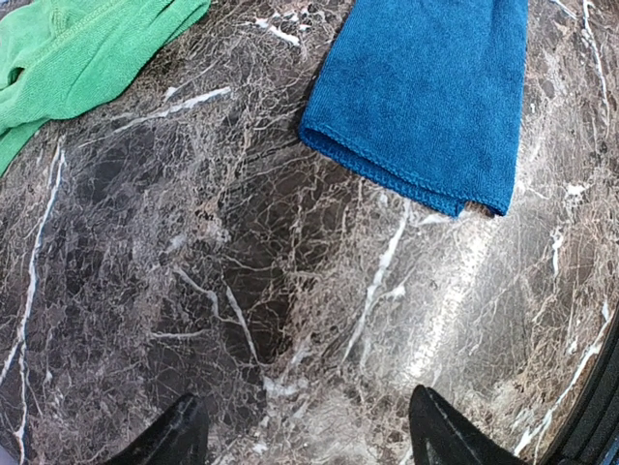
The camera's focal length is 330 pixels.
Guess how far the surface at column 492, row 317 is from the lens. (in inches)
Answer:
6.8 in from the camera.
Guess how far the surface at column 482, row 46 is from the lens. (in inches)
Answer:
7.3 in from the camera.
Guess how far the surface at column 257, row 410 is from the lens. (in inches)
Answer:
6.8 in from the camera.
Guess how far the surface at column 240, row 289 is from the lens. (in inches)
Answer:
7.1 in from the camera.
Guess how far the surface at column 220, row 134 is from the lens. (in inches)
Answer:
7.4 in from the camera.
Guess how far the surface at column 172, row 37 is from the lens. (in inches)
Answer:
7.6 in from the camera.
